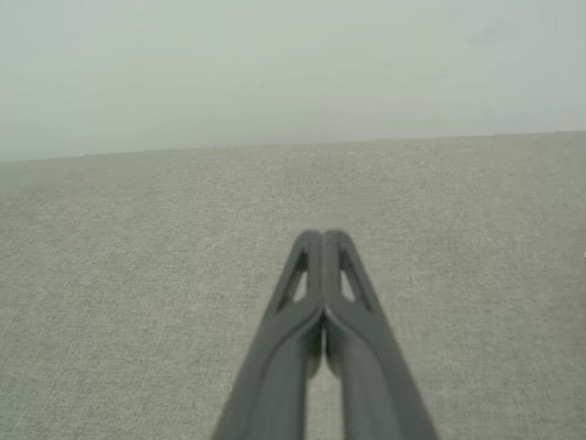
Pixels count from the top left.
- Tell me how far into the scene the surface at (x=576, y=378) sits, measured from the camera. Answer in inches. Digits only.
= 9.1
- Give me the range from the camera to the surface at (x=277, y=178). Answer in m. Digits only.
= 0.436
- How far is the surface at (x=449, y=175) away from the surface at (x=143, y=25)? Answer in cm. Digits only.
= 48.3
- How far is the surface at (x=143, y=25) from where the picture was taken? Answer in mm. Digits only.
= 635
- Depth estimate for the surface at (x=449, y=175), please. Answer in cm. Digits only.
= 40.3
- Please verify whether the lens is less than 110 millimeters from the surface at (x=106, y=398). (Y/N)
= N
